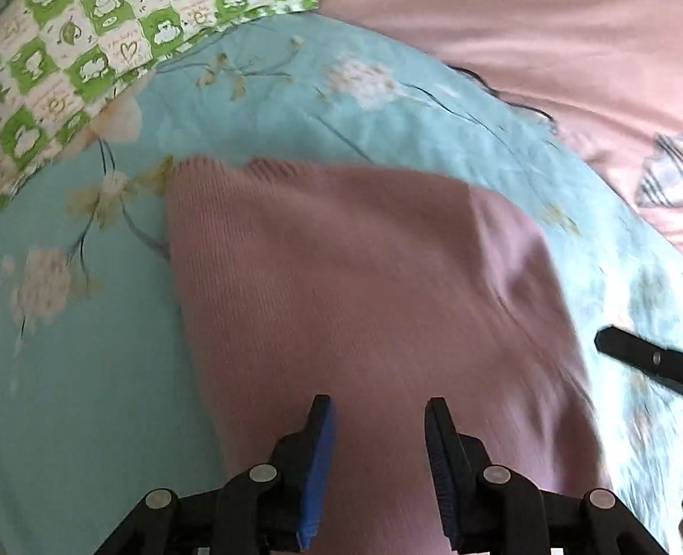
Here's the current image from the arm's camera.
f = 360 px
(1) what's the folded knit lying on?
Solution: It's lying on a blue-green floral fabric, which looks like bedding.
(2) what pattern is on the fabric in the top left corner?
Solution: It has a green and white checkered pattern with little cartoon drawings in the squares.
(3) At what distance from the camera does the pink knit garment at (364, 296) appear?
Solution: ~17.2 cm.
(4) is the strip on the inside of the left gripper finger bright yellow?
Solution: No, the strip on that finger is blue.
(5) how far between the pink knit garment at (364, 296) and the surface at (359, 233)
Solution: ~4.1 cm.
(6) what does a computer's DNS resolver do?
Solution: It looks up the IP address that goes with a domain name.
